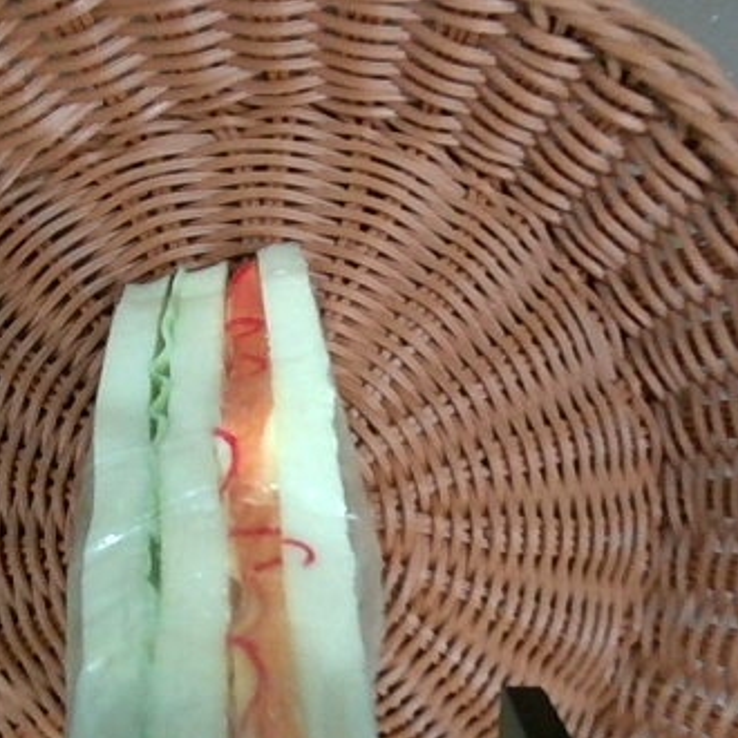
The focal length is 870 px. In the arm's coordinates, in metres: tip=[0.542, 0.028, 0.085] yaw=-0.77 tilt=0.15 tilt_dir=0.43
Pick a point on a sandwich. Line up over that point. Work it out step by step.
Sandwich: at (231, 611)
Going straight down, the gripper lands at: (250, 698)
Gap right in the picture ≈ -0.003 m
Gap up in the picture ≈ 0.021 m
Picture right, in the arm's axes = (cos(yaw), sin(yaw)) = (cos(-0.77), sin(-0.77)) = (0.718, -0.696)
Picture up, in the arm's axes = (-sin(yaw), cos(yaw)) = (0.696, 0.718)
Move = gap right × picture right + gap up × picture up = -0.003 × (0.718, -0.696) + 0.021 × (0.696, 0.718) = (0.012, 0.017) m
Goal = tip + move = (0.542, 0.028) + (0.012, 0.017) = (0.554, 0.045) m
Length of the move = √(0.012² + 0.017²) = 0.021 m
Lined up before moving (within 0.02 m)? 0.021 ≥ 0.02, so no
